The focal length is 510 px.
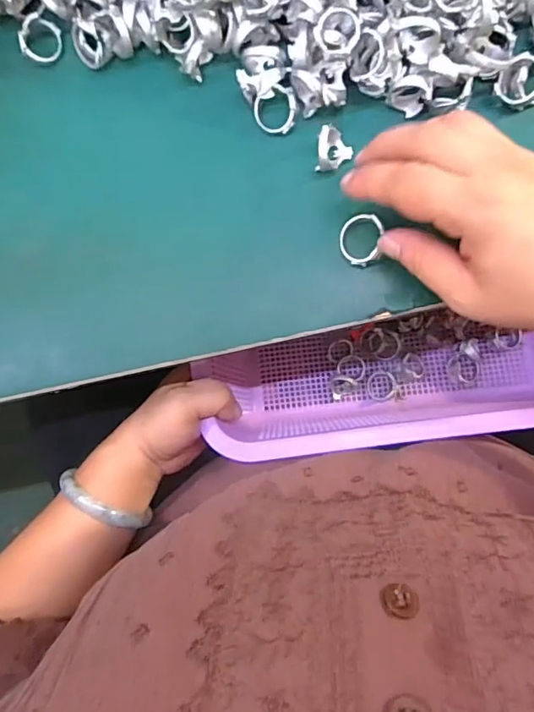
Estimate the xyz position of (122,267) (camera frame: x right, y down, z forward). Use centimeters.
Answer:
(-8.6, -5.3, 30.7)

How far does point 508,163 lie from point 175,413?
231mm

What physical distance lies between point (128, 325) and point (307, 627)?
0.635 ft

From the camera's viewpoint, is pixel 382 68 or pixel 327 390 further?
pixel 327 390

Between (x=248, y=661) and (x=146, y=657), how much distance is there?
3.7 cm

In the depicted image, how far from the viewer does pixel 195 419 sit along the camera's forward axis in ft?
1.11

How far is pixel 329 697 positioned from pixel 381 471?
114 millimetres

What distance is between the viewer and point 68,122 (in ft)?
1.01

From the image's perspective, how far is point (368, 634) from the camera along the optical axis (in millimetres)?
180

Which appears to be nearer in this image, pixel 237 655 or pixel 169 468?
pixel 237 655

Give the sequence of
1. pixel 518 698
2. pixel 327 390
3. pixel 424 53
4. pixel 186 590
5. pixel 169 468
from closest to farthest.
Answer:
pixel 518 698
pixel 186 590
pixel 424 53
pixel 169 468
pixel 327 390

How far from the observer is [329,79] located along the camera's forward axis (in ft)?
0.91

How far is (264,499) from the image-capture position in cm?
24.4

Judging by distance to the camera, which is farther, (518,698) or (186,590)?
(186,590)

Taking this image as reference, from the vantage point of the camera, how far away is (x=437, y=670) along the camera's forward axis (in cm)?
17.1

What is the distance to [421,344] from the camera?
1.382ft

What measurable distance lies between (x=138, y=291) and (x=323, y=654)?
214mm

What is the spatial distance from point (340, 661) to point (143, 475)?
0.21 metres

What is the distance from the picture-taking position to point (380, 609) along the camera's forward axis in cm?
18.6

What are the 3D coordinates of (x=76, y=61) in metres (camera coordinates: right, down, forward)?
(-0.114, -0.176, 0.308)

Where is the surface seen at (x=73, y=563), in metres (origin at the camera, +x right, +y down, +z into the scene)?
(-0.120, 0.129, 0.319)

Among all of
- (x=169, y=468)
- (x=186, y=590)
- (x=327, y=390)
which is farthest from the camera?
(x=327, y=390)

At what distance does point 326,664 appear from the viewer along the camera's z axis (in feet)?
0.57
